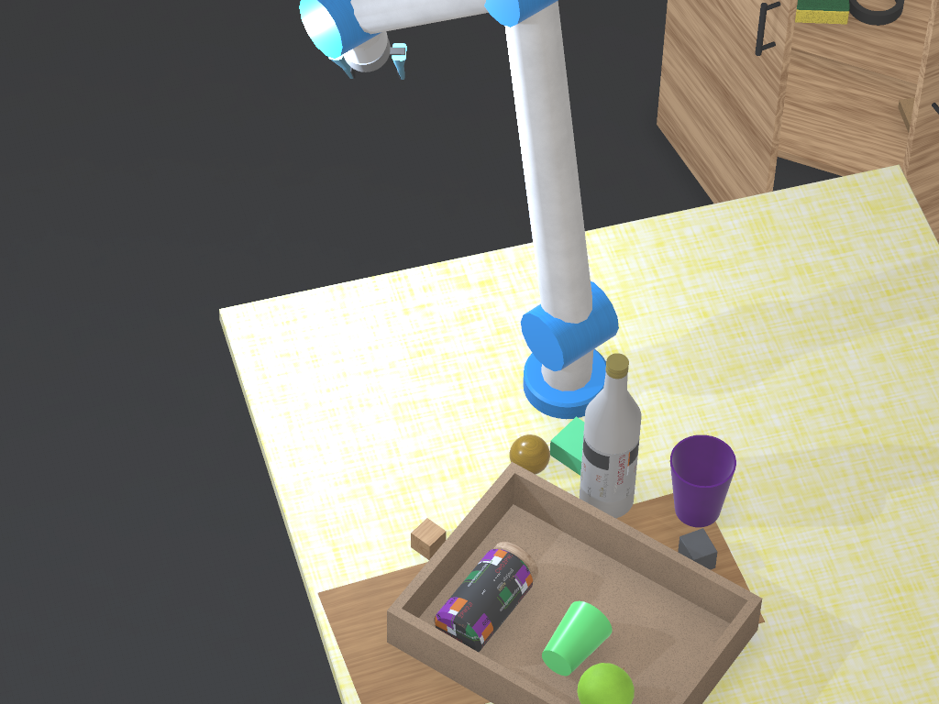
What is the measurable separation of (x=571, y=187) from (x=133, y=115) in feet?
5.956

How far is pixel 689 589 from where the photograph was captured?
14.883 feet

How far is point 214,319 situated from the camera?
582.5 centimetres

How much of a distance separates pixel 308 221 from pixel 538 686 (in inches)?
66.63

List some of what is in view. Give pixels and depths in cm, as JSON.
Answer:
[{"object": "block", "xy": [699, 548], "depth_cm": 456.6}, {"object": "cube", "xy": [427, 538], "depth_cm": 457.6}]

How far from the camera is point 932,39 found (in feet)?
17.442

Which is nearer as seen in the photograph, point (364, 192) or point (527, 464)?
point (527, 464)

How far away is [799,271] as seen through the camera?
493.0 centimetres

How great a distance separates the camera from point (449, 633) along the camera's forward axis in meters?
4.472

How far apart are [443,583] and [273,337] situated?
0.503 meters

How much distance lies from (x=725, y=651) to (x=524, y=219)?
1.688m

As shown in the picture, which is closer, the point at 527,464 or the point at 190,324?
the point at 527,464

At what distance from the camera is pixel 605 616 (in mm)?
4467

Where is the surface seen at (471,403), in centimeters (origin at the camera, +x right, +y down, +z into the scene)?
(0.3, 7.3, 476.6)

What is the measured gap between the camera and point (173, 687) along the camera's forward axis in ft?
17.549

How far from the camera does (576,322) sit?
4630 mm

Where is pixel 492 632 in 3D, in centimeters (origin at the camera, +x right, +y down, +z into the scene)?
(3.1, 37.4, 447.2)

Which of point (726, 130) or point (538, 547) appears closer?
point (538, 547)
